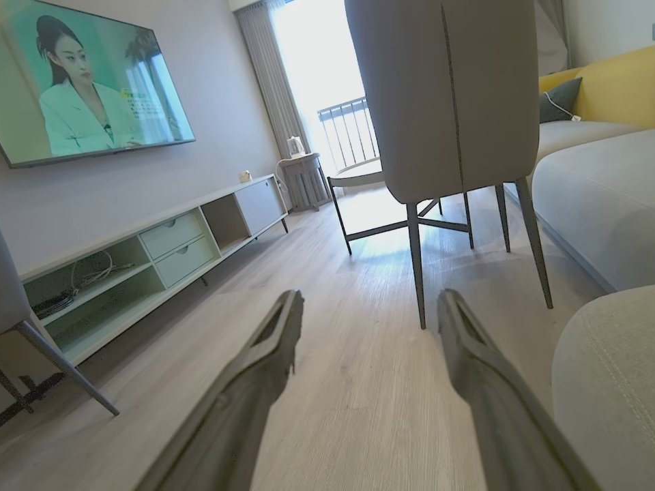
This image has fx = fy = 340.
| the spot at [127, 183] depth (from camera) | 2.103 m. |
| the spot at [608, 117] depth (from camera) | 1.522 m. |
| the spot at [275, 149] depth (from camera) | 3.779 m. |
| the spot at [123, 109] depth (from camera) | 2.078 m. |
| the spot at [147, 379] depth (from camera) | 1.343 m. |
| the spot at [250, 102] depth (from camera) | 3.474 m. |
